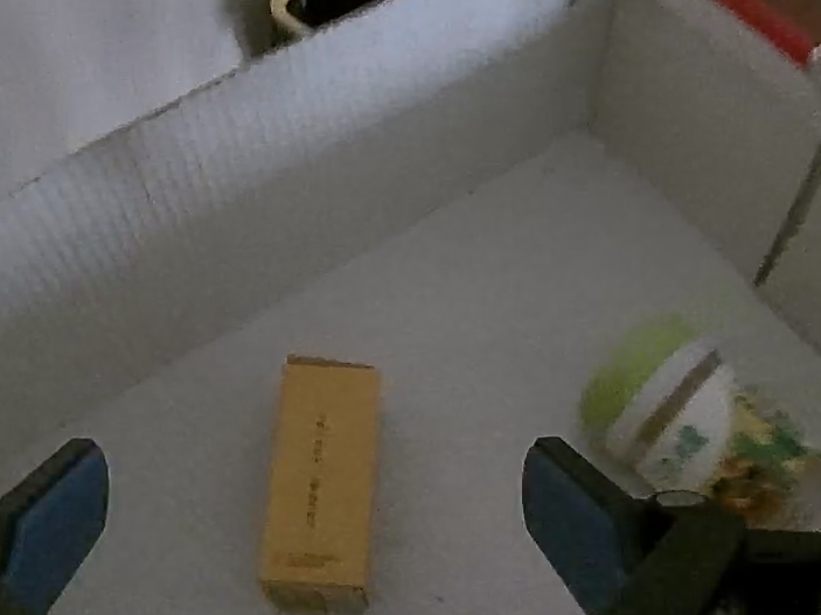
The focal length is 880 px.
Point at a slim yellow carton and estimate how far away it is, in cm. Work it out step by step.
Pixel: (319, 483)
Endpoints: (268, 481), (375, 488)
Span in the image = √((375 − 268)² + (488 − 481)²) = 107 px
Real span ≈ 3.0 cm
Depth = focal length × real span ÷ span in the image = 880 × 3.0 ÷ 107 = 24.7 cm
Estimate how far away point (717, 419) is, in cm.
22.1
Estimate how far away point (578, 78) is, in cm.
31.1
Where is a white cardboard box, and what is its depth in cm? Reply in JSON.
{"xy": [408, 120], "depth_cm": 27.7}
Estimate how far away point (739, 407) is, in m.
0.22
